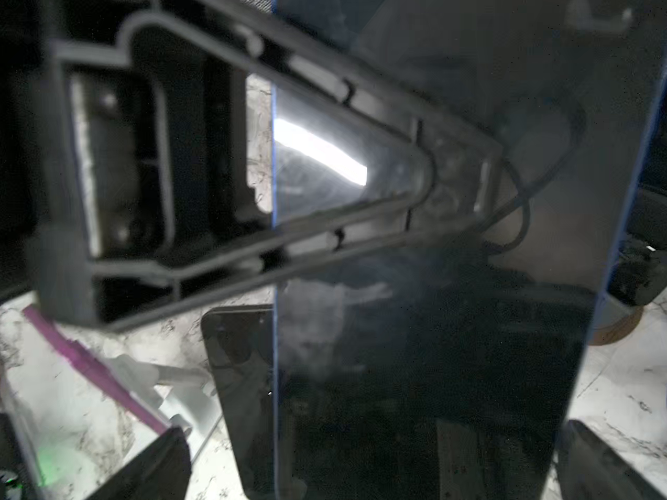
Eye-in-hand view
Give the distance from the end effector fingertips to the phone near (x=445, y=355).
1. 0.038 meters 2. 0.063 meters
1.
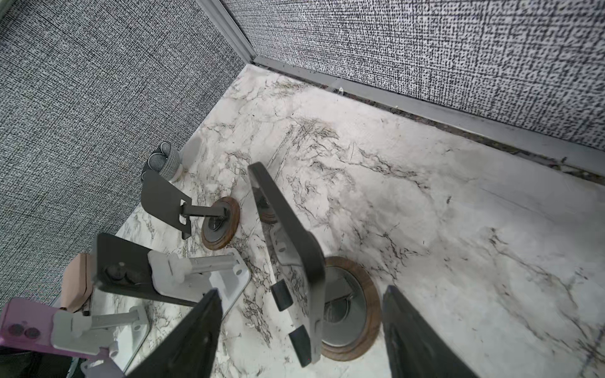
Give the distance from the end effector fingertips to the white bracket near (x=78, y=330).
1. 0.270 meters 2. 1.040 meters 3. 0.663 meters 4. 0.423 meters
4.
